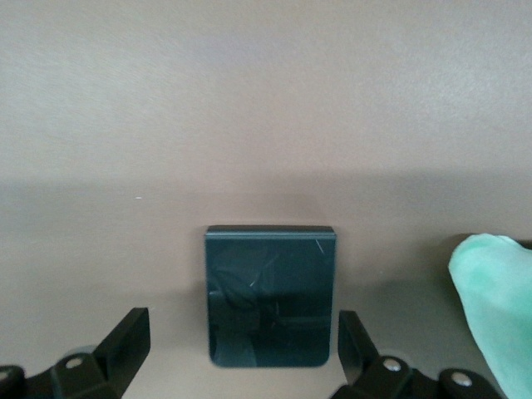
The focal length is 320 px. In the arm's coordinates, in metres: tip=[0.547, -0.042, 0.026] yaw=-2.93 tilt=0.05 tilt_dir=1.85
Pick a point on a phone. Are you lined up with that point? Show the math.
Phone: pixel (270, 295)
Where the gripper would land: (248, 304)
Offset right in the image ≈ 0.013 m
Offset up in the image ≈ 0.005 m
Image right, in the arm's axes = (cos(yaw), sin(yaw)) = (cos(-2.93), sin(-2.93)) = (-0.978, -0.210)
Image up, in the arm's axes = (-sin(yaw), cos(yaw)) = (0.210, -0.978)
Move = offset right × image right + offset up × image up = 0.013 × (-0.978, -0.210) + 0.005 × (0.210, -0.978) = (-0.012, -0.008) m
New position = tip + move = (0.547, -0.042) + (-0.012, -0.008) = (0.535, -0.050) m
Distance to move = √((-0.012)² + (-0.008)²) = 0.014 m
Lined up (within 0.02 m)? 0.014 < 0.02, so yes
